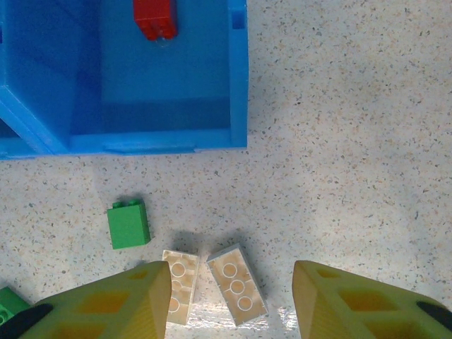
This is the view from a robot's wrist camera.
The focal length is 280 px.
1. Would you agree or disagree with calling it a mistake to say the small green brick at (128, 219) is left of the gripper from the camera's view?
disagree
2. Without any mirroring error, which side of the gripper does the red lego at (154, 15) show up on in the camera image, left or right?
left
3. Scanning this photo from top to bottom, which of the small green brick at (128, 219) or the red lego at (154, 15) do you reach last?
the small green brick
